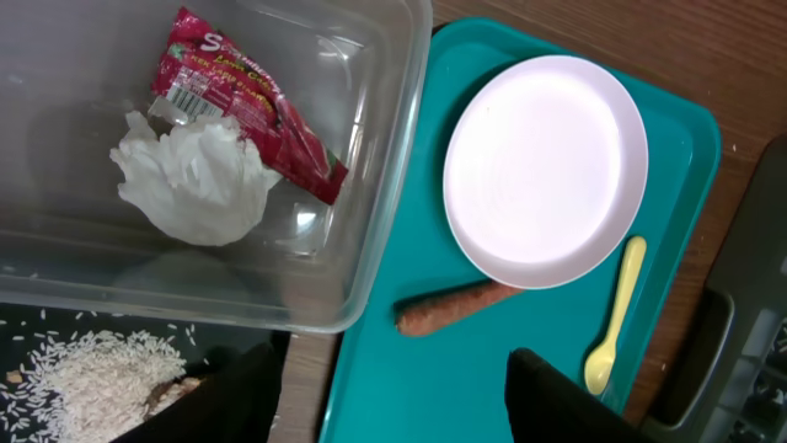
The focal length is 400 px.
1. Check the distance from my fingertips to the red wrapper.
about 0.220 m
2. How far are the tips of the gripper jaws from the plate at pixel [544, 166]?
about 0.286 m
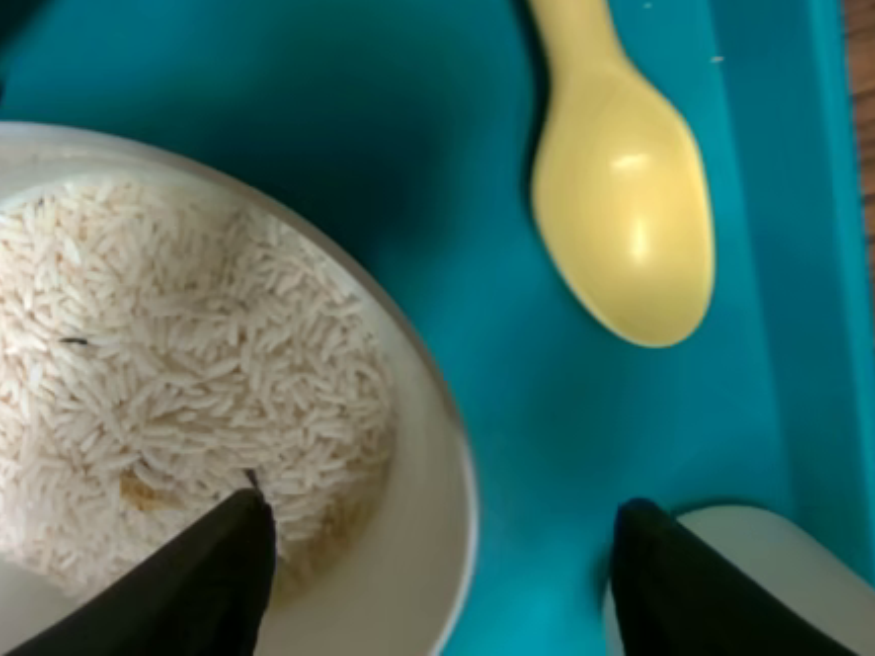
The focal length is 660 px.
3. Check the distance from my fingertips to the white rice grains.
about 0.064 m
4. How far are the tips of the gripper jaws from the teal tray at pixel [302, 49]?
about 0.086 m
